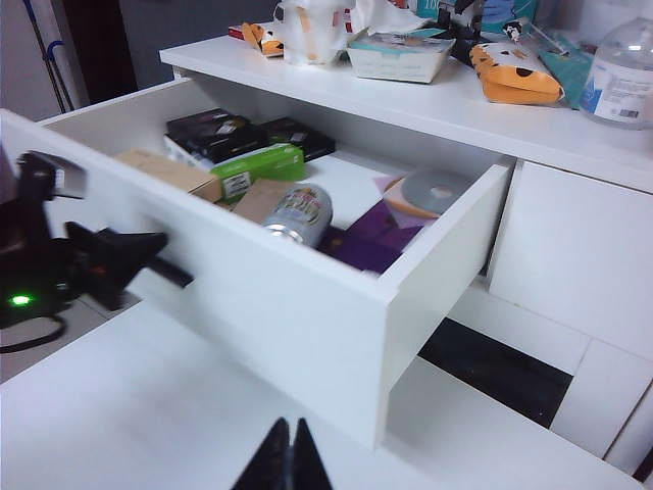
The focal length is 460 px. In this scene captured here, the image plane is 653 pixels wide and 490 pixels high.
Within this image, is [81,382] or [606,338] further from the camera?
[81,382]

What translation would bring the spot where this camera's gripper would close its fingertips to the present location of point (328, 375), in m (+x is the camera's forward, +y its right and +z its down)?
(0.315, 0.005, 0.079)

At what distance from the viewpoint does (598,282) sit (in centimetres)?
50.2

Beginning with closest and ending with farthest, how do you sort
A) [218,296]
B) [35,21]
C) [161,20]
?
[218,296] → [161,20] → [35,21]

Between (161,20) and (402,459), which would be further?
(161,20)

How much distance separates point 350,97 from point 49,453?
560mm

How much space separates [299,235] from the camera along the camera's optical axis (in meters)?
0.54

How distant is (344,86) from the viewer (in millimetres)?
623

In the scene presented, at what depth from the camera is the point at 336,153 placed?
79.5 cm

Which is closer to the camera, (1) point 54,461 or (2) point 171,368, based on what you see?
(1) point 54,461

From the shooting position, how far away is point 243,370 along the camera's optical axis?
0.65 m

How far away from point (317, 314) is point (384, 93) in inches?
13.66

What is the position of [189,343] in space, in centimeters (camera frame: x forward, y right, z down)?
(68.3, -21.0, 14.7)

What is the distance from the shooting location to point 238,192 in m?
0.64

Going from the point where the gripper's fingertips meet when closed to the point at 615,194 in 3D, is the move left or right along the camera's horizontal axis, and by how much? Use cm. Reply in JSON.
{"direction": "right", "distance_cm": 28.1}

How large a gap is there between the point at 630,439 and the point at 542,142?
15.41 inches

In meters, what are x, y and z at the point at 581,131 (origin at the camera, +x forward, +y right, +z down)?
(0.501, 0.267, -0.121)

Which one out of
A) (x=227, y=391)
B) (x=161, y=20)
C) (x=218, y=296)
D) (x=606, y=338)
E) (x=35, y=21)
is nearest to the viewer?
(x=218, y=296)

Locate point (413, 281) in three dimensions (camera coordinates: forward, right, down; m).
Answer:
(0.387, 0.068, 0.032)

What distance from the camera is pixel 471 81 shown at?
64.1 centimetres

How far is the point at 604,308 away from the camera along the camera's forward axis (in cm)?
51.2

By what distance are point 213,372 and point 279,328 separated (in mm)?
270

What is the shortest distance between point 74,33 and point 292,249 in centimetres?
158.8

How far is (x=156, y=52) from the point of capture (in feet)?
4.90

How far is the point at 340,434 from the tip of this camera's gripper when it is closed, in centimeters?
51.0

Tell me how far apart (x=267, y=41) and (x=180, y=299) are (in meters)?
0.41

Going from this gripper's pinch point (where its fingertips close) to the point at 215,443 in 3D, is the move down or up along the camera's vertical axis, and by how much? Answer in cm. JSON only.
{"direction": "down", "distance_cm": 20.1}
